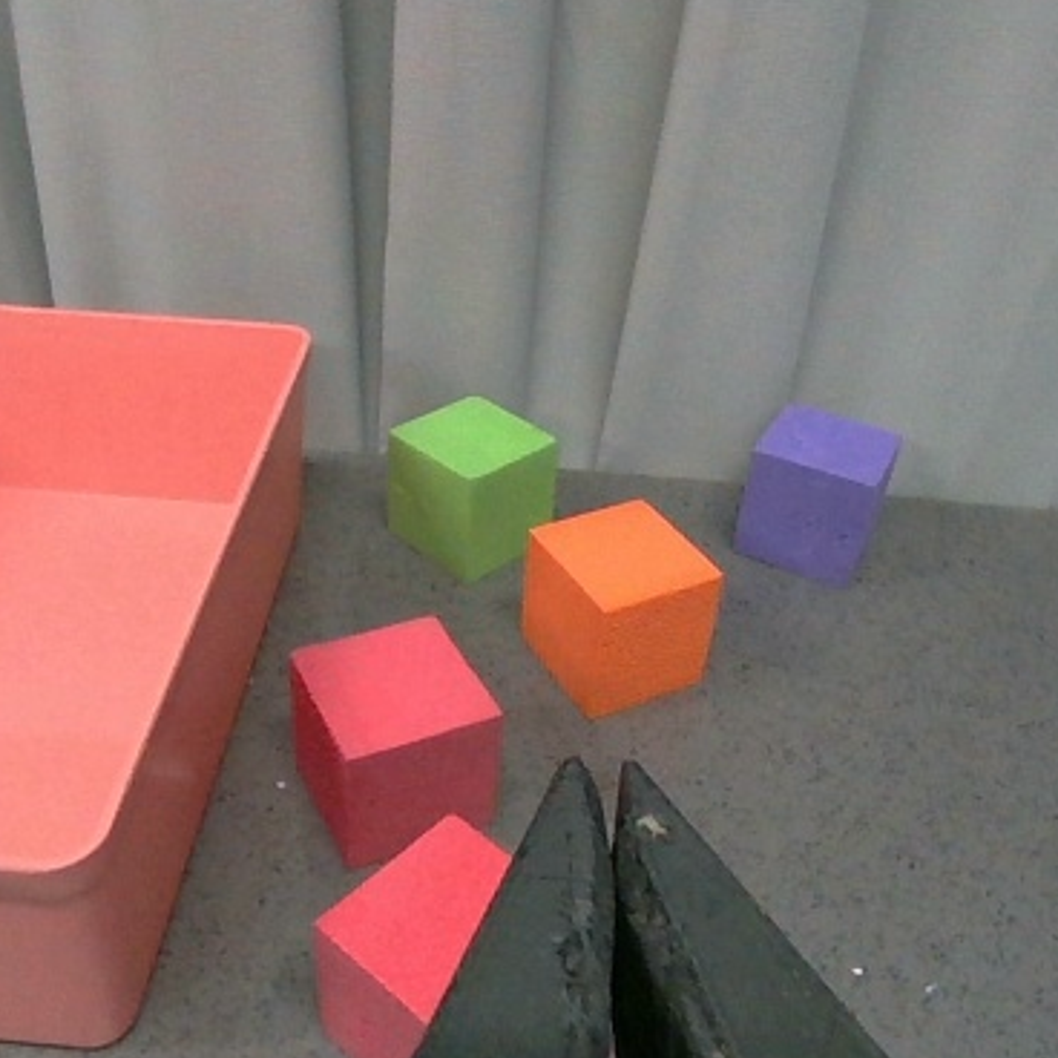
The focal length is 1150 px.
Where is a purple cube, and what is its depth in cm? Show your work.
Location: (820, 464)
Edges: (787, 567), (837, 417)
Span in pixels = sqrt((837 - 787)^2 + (567 - 417)^2) = 158 px
True span: about 8.0 cm
Distance from the camera = focal length * true span / span in pixels = 1150 * 8.0 / 158 = 58.2 cm
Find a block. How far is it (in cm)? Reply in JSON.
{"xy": [625, 593], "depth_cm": 46.4}
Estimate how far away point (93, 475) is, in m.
0.596
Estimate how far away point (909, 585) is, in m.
0.581
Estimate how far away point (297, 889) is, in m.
0.410
